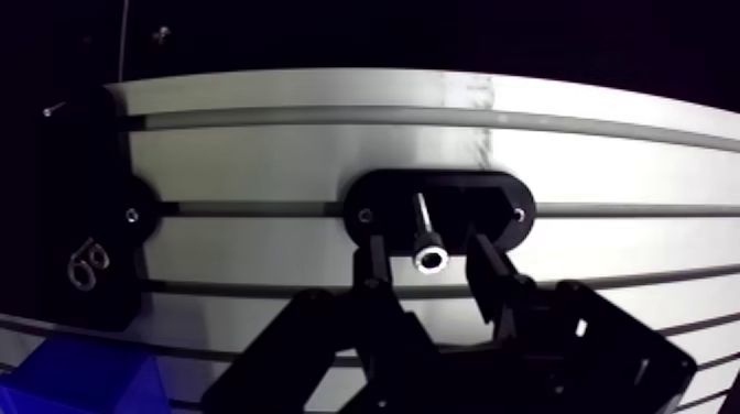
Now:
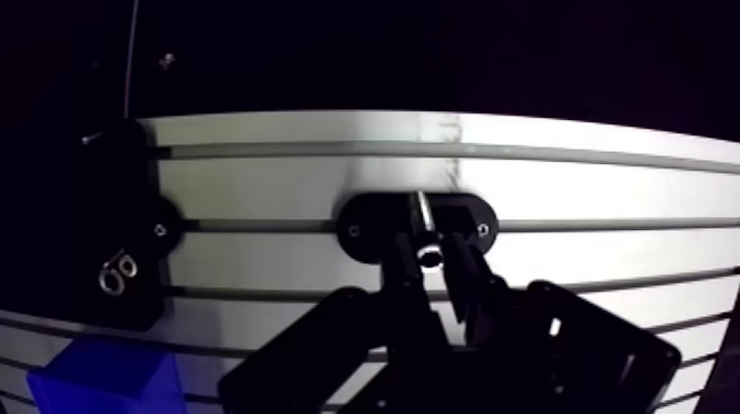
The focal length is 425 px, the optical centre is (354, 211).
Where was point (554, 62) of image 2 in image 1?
[596, 21]
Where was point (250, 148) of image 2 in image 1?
[238, 115]
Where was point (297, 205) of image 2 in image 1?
[295, 183]
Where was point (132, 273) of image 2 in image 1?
[104, 265]
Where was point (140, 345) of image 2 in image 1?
[117, 346]
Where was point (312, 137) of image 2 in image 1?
[313, 101]
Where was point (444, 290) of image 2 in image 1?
[467, 286]
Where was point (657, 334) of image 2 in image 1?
[690, 331]
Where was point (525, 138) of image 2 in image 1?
[565, 107]
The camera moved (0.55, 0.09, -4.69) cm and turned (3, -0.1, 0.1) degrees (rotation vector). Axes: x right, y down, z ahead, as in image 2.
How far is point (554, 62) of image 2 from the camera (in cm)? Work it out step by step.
Same point in image 1: (596, 21)
Lens distortion: too large to triangulate
Depth ≈ 24.8 cm
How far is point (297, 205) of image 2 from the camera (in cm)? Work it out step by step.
Same point in image 1: (295, 183)
Lens distortion: small
With the camera's turn undone = (295, 183) rotated by (-3, 0.1, -0.1) degrees = (296, 205)
Parallax in x = 296 - 297 = -1 px, too small to triangulate
Depth ≈ 27.0 cm
